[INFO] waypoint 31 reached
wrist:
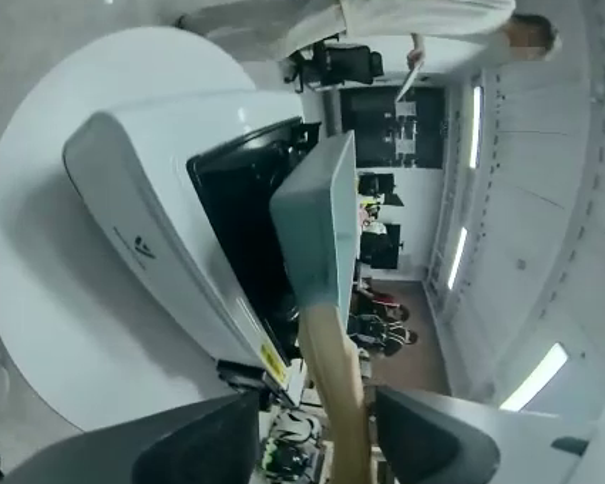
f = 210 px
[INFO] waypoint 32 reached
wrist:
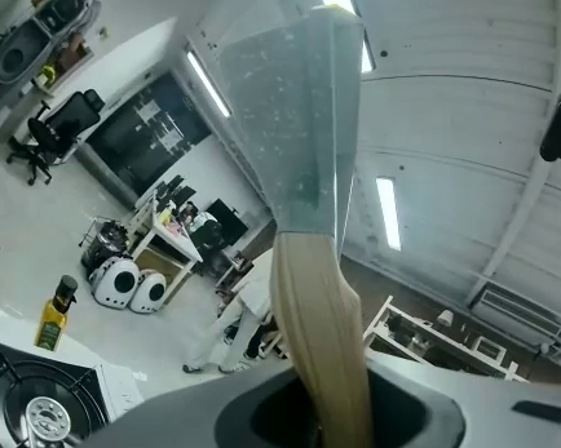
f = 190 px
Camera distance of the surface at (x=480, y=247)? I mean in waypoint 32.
I'd say 1.49 metres.
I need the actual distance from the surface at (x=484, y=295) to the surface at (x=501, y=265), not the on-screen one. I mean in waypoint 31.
It comes to 0.65 metres.
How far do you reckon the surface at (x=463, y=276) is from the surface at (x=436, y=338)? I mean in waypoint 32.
I'd say 1.05 metres.
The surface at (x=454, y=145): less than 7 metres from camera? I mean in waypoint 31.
Yes.
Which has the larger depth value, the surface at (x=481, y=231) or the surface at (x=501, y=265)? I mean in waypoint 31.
The surface at (x=481, y=231) is more distant.
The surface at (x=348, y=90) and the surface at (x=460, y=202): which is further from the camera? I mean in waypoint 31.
Looks like the surface at (x=348, y=90).
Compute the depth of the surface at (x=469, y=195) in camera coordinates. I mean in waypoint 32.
Around 1.32 metres.
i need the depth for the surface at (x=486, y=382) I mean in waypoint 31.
Close to 1.83 metres.
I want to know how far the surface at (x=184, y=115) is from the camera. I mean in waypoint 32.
That's 4.29 metres.
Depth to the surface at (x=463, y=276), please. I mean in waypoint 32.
Close to 1.95 metres.
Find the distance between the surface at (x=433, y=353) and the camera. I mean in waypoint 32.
Roughly 1.71 metres from the viewpoint.
